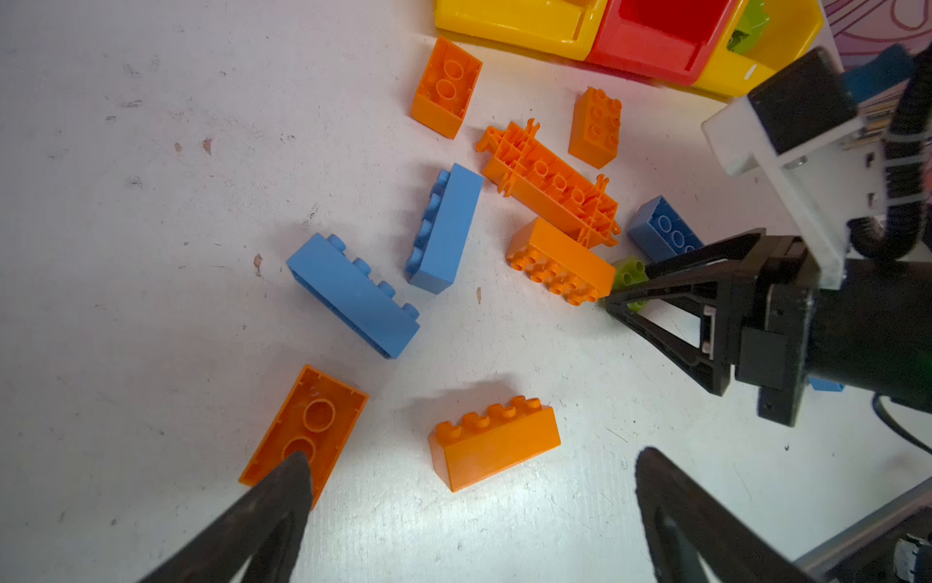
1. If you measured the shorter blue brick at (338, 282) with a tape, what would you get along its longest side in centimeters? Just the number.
6.4
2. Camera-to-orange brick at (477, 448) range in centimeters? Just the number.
16.0
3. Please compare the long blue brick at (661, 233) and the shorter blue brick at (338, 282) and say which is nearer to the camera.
shorter blue brick
